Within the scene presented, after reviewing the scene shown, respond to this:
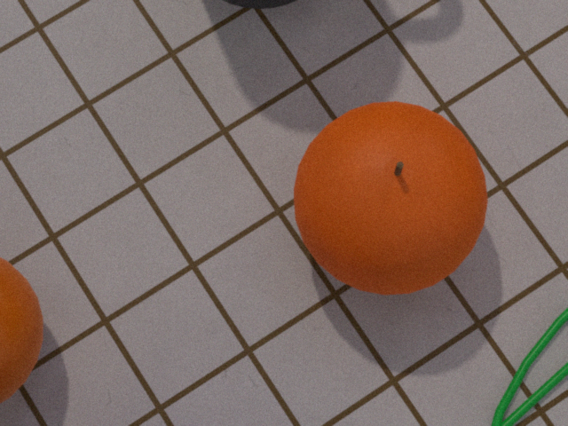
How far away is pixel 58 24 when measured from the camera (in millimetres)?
520

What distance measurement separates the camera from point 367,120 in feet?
1.448

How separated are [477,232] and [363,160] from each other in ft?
0.183

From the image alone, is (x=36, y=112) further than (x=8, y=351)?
Yes

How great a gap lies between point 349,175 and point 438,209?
0.115ft

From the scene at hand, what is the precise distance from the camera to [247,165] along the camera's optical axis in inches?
19.80

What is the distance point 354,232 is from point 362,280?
0.023 m

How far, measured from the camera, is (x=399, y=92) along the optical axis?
511 millimetres

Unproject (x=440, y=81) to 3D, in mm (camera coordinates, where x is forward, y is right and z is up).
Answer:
(512, 69, 58)

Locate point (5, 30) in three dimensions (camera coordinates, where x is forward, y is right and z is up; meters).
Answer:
(0.519, -0.124, 0.081)

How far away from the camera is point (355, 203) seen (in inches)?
16.90

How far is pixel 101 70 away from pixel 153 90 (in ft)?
0.083

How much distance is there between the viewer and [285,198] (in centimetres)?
49.9

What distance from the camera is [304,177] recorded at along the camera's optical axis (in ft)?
1.467

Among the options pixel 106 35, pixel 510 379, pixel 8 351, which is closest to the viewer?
pixel 8 351

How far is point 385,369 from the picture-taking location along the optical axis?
480 mm

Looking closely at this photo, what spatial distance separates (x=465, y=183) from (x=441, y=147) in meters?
0.016

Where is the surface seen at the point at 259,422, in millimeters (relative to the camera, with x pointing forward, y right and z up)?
(475, -10, -85)

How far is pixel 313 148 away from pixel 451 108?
0.287 ft

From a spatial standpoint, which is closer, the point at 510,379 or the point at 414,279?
the point at 414,279

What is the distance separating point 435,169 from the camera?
431 mm

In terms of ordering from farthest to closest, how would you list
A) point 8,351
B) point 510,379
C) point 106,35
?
point 106,35 > point 510,379 > point 8,351
